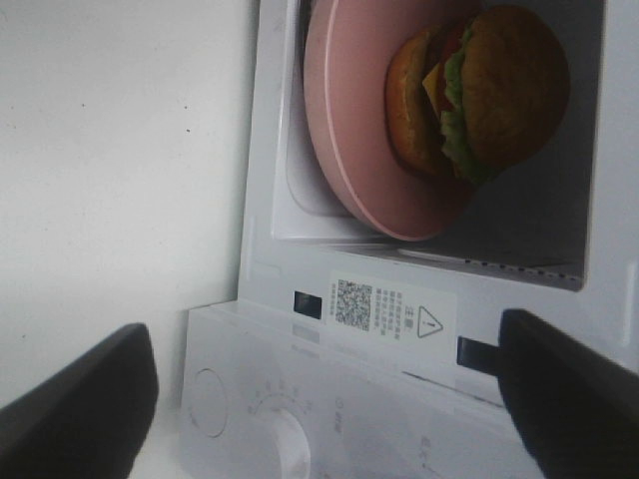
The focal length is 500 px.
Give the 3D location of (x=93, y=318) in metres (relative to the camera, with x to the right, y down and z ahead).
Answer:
(-0.121, 0.052, 0.270)

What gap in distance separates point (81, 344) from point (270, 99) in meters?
0.221

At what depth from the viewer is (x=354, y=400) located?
0.197 meters

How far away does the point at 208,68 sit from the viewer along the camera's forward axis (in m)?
0.300

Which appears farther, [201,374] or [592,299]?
[201,374]

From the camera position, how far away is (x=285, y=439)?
21.3 centimetres

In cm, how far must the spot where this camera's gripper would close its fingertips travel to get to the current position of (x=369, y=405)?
8.5

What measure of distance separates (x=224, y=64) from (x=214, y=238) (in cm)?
10.8

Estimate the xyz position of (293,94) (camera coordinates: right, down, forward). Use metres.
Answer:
(-0.016, -0.074, 0.291)

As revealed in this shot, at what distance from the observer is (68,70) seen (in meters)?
0.246

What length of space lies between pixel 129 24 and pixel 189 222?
113 millimetres

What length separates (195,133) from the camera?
0.299 meters

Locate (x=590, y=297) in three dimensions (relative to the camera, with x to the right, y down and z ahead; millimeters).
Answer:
(92, 26, 172)

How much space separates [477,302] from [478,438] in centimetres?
5.3

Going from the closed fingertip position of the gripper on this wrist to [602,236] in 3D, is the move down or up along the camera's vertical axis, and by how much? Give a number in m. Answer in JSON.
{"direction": "up", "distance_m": 0.026}

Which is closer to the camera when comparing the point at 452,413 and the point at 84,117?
the point at 452,413

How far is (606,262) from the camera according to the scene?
0.169 metres

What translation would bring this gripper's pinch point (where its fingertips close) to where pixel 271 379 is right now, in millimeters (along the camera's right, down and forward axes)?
(-22, 40, 104)

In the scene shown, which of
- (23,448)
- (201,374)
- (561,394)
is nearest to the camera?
(23,448)

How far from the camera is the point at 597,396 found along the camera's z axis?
8.6cm

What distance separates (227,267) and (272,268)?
5.1 cm

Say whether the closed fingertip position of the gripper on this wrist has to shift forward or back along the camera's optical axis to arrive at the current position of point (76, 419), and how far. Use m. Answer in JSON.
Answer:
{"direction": "back", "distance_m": 0.033}

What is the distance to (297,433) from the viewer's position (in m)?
0.210

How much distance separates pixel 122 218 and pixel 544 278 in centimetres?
21.2

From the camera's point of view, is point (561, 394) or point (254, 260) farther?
point (254, 260)

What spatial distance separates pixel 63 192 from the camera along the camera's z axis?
9.87 inches

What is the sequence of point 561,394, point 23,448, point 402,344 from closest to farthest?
point 23,448, point 561,394, point 402,344
